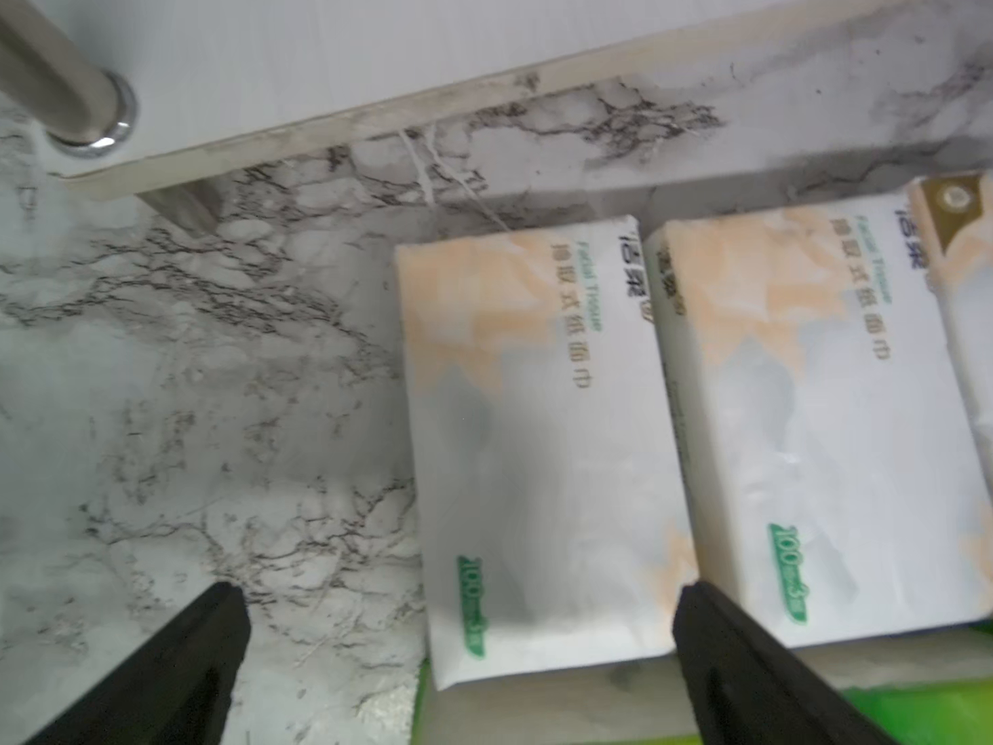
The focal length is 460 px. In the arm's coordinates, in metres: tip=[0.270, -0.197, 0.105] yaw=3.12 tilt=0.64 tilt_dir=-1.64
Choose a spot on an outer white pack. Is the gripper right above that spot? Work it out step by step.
Outer white pack: at (556, 543)
Spot straight below the gripper: (445, 548)
Offset right in the picture ≈ 0.033 m
Offset up in the picture ≈ 0.002 m
Picture right, in the arm's axes = (cos(yaw), sin(yaw)) = (cos(3.12), sin(3.12)) = (-1.000, 0.022)
Picture up, in the arm's axes = (-sin(yaw), cos(yaw)) = (-0.022, -1.000)
Move = offset right × picture right + offset up × picture up = 0.033 × (-1.000, 0.022) + 0.002 × (-0.022, -1.000) = (-0.033, -0.001) m
Goal = tip + move = (0.270, -0.197) + (-0.033, -0.001) = (0.237, -0.198) m
Length of the move = √((-0.033)² + (-0.001)²) = 0.033 m
Lined up (within 0.02 m)? 0.033 ≥ 0.02, so no
